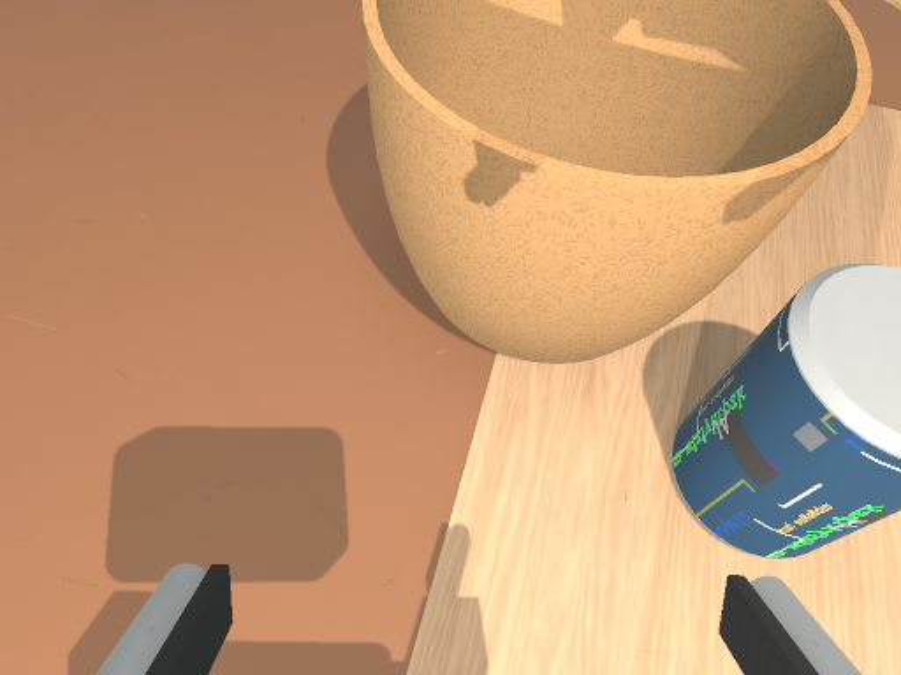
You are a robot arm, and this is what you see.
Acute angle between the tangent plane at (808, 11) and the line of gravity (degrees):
0°
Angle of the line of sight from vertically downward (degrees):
33°
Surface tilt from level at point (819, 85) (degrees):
89°
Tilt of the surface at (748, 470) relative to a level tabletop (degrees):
90°
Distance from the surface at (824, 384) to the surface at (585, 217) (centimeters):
8.6 cm
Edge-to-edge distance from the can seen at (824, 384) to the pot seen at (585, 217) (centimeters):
2.2 cm
